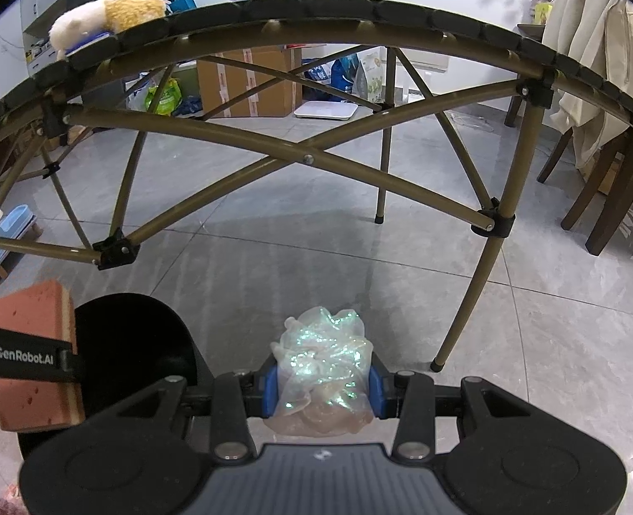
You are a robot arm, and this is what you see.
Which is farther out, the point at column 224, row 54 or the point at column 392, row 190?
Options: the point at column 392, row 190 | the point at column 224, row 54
the point at column 224, row 54
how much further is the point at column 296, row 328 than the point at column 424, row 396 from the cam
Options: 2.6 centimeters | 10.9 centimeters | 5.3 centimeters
5.3 centimeters
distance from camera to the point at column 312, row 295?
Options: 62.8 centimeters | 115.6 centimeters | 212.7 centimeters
62.8 centimeters
